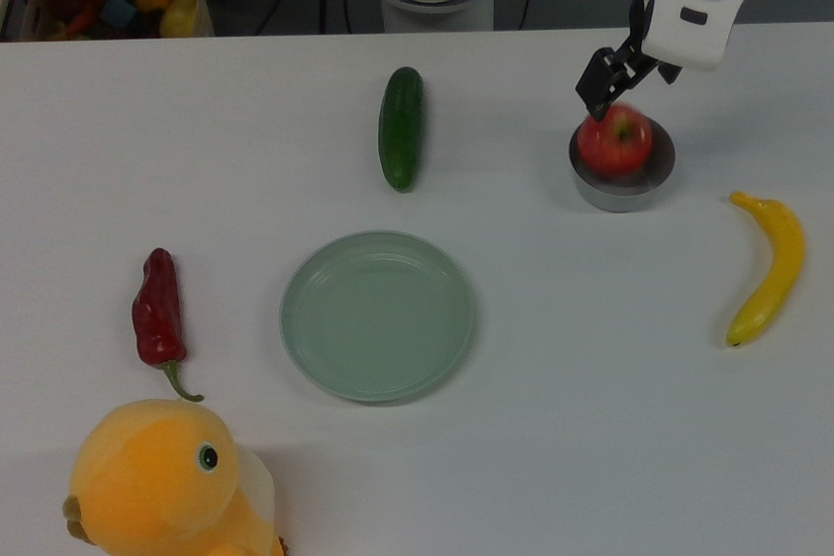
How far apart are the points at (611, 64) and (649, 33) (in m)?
0.10
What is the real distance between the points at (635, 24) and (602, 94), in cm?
7.1
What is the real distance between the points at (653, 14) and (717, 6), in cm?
5.1
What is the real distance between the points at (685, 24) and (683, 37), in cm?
1.0
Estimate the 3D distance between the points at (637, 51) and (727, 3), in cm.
11.2
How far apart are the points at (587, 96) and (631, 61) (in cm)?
5.4
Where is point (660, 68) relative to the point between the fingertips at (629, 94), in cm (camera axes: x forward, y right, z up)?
0.7, 3.3, 2.9
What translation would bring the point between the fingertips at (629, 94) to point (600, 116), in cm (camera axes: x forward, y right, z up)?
-2.3, -3.3, -2.9
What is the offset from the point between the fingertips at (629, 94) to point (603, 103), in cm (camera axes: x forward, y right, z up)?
-4.3, -3.1, -2.1
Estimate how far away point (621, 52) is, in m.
0.79
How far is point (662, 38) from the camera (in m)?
0.69
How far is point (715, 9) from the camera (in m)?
0.69
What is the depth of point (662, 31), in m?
0.69
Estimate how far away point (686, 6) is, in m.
0.69
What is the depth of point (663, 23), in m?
0.69
